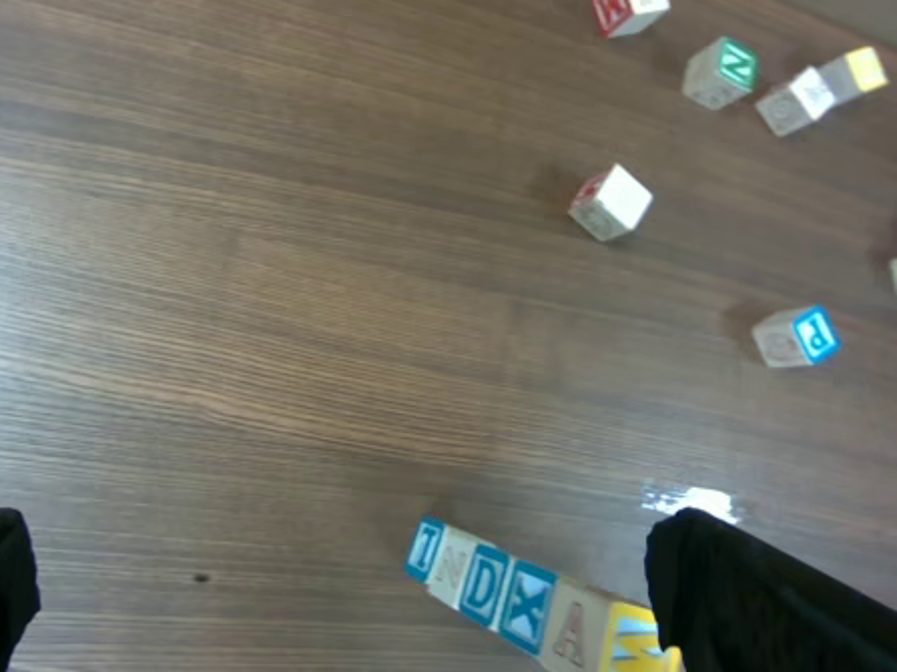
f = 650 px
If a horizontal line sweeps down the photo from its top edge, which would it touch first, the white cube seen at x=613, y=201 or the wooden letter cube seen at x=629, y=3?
the wooden letter cube
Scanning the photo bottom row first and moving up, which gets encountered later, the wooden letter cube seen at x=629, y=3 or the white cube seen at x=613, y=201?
the wooden letter cube
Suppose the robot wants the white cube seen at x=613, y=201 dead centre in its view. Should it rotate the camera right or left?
right
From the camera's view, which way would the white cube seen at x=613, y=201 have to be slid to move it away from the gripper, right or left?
right
